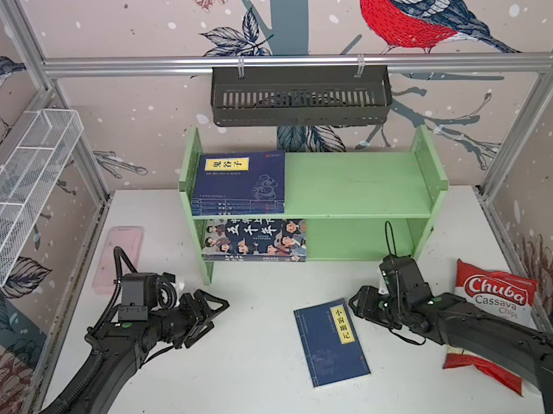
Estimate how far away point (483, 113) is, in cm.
107.3
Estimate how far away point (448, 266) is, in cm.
104.8
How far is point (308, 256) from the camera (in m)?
0.908
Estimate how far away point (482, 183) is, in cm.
124.5
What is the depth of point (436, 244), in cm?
109.4
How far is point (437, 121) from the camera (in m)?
1.094
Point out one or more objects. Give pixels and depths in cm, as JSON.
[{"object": "illustrated Chinese history book", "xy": [224, 239], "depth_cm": 92.3}, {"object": "black hanging wire basket", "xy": [255, 96], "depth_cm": 107.7}]
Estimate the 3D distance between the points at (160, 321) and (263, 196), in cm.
30.5
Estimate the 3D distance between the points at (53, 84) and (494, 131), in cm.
114.7
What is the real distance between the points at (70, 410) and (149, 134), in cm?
80.7
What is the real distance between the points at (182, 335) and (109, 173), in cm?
66.7
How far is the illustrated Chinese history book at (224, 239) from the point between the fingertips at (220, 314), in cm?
17.1
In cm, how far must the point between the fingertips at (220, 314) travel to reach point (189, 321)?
10.5
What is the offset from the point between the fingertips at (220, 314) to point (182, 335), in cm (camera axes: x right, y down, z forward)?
-5.9, 1.9, -8.9
